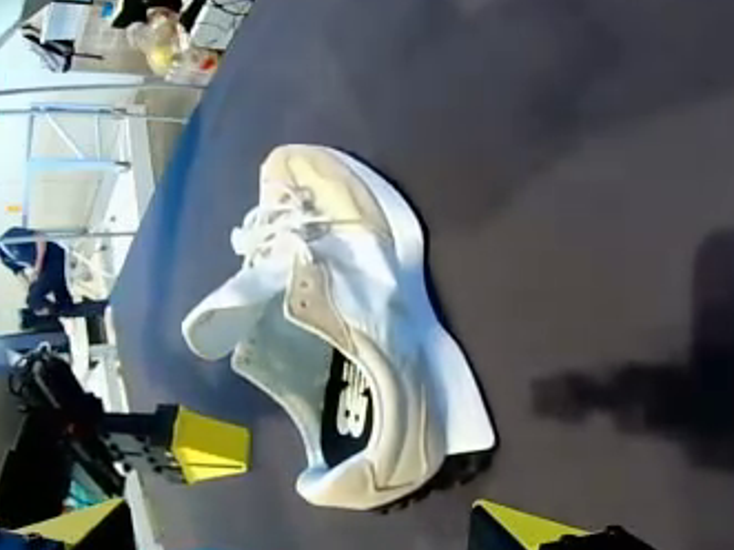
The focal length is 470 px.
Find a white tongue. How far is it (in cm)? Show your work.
Position in the image: (220, 322)
Edge pixels: (192, 350), (279, 264)
Span in the image = √((279 - 192)² + (350 - 264)²) = 122 px
Real span ≈ 7.7 cm
Distance = focal length · real span / span in the image = 470 · 7.7 / 122 = 29.7 cm
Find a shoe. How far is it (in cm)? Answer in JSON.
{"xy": [322, 320], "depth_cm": 26.1}
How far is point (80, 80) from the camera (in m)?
2.83
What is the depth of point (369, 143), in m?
0.35
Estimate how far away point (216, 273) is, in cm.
59.7
